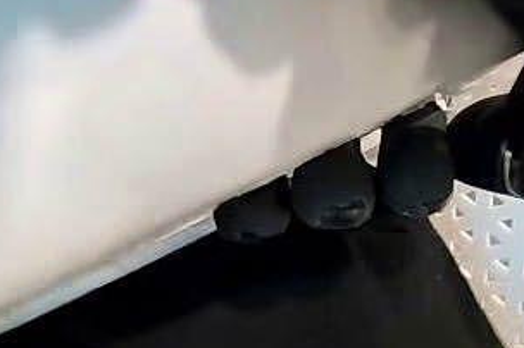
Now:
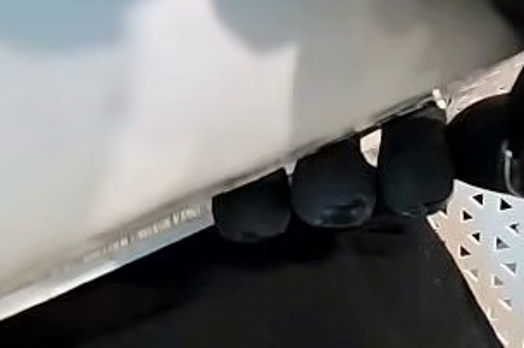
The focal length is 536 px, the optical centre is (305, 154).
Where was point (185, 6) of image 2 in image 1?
moved
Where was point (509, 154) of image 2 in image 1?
on the gripper
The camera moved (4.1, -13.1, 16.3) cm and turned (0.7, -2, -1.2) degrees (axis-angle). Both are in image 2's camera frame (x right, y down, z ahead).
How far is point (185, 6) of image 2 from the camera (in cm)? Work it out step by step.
Match in image 1: it moved, so can't triangulate
Depth by eye ≈ 6.3 cm
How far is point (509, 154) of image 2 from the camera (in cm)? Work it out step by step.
Match in image 1: it moves with the camera, so can't triangulate
Depth by eye ≈ 10.3 cm
